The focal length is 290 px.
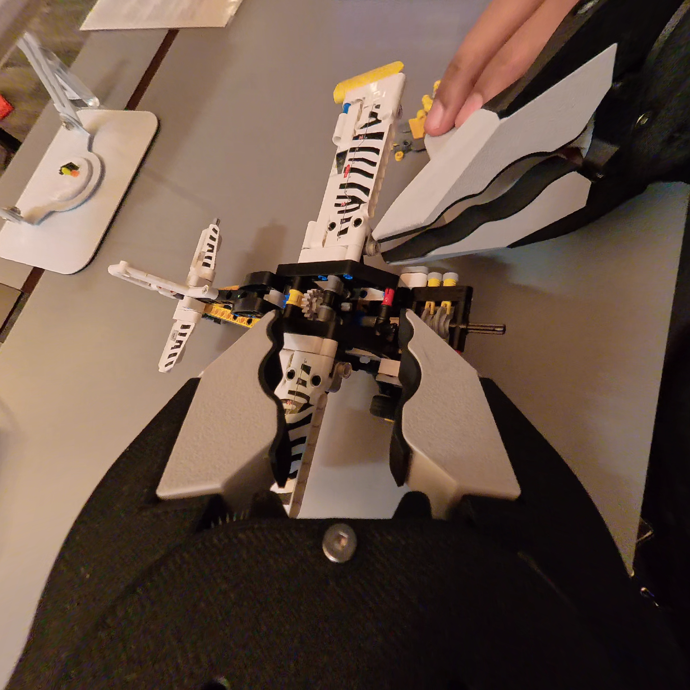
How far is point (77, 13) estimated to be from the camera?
1.93 meters

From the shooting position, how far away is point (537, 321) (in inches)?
8.29

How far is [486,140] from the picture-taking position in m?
0.11

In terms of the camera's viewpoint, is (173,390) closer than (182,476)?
No

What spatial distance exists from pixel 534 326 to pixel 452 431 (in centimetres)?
17.8

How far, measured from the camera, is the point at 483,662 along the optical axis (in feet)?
0.13

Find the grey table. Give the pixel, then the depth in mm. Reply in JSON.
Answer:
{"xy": [224, 112], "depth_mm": 338}

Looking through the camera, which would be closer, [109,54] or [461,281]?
[461,281]

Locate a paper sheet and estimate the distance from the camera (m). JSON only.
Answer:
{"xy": [160, 13], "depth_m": 0.414}

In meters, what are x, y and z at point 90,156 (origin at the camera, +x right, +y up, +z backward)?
(-0.313, 0.232, -0.356)

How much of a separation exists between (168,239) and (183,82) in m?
0.23

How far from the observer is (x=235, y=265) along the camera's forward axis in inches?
11.07

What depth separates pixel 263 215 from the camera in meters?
0.29

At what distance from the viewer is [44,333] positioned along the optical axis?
313mm

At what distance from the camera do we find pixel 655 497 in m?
0.21

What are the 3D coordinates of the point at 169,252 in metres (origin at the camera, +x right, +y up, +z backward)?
(-0.184, 0.097, -0.303)

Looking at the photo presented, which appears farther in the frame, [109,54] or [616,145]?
[109,54]

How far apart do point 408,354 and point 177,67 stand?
20.33 inches

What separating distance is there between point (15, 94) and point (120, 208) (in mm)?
2691
